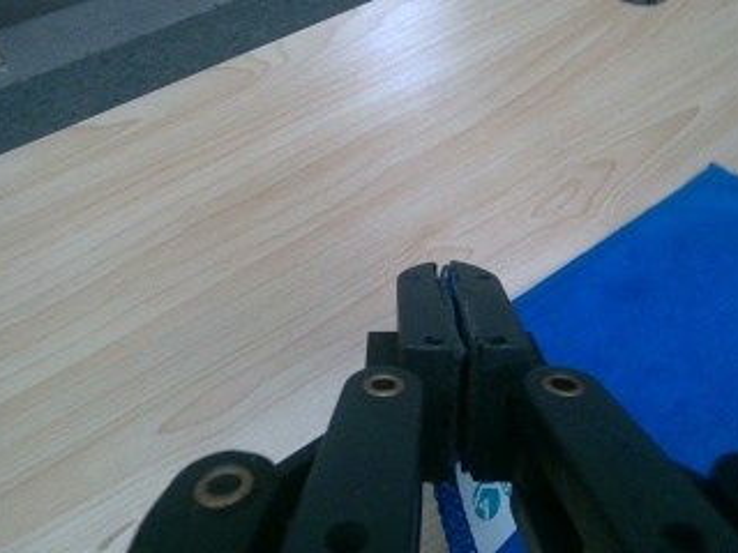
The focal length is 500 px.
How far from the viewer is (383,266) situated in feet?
0.78

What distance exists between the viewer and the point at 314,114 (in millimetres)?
284

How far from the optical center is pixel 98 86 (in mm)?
1147

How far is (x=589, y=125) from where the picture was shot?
276mm

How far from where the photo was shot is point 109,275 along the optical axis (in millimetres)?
237

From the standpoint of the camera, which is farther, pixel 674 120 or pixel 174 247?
pixel 674 120

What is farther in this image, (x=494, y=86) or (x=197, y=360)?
(x=494, y=86)

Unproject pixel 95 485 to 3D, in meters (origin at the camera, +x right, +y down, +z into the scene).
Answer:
(-0.104, 0.080, 0.194)

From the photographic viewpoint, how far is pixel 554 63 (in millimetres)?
300

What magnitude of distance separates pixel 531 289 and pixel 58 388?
20.9cm

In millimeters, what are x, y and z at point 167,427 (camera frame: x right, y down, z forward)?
(-81, 61, 204)

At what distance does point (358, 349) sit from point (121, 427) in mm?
100

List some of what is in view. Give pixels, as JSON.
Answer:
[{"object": "label", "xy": [480, 503]}]

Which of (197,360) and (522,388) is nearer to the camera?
(522,388)

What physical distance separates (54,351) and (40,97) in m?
1.17

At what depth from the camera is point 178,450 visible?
19.9 centimetres

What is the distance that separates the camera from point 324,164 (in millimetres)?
266

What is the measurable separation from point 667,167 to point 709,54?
10.6 centimetres
